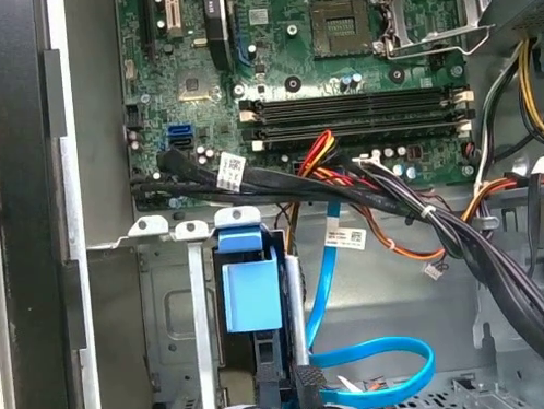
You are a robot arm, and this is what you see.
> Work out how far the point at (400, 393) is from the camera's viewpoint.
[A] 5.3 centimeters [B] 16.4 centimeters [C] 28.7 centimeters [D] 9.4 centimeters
B
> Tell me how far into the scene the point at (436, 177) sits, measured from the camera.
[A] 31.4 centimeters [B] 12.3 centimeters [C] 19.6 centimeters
A
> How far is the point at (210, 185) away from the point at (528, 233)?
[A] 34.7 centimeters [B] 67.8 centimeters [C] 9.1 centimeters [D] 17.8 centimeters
D
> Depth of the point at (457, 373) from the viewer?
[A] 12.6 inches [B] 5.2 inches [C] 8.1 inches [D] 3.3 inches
A
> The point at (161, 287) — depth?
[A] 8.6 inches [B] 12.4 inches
B
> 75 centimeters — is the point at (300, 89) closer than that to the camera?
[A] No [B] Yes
B
